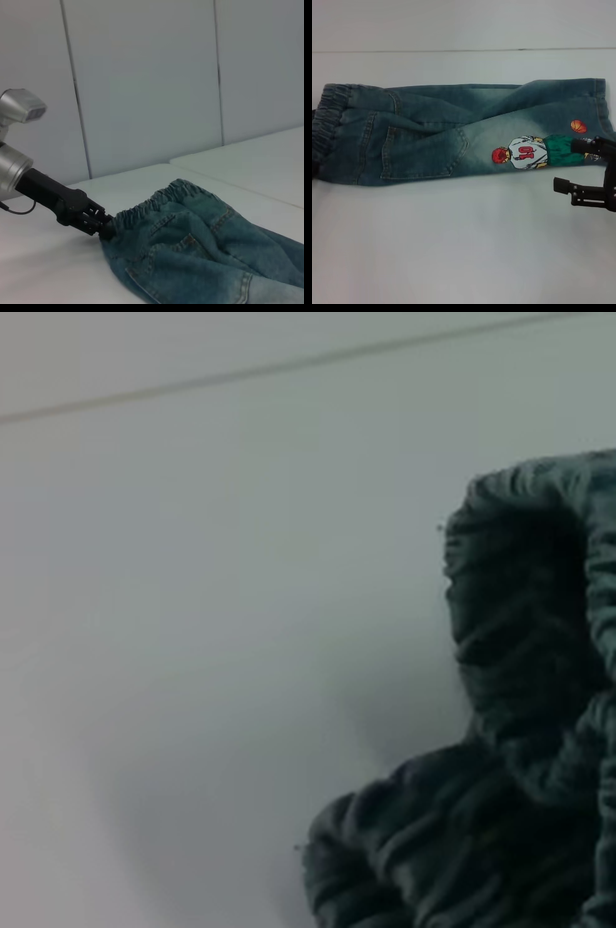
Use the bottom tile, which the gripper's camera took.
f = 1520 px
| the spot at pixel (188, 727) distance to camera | 11.5 inches |
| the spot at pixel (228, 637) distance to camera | 12.3 inches |
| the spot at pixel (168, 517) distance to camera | 13.6 inches |
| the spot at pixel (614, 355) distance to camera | 16.0 inches |
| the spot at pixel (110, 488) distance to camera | 14.0 inches |
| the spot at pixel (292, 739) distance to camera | 11.4 inches |
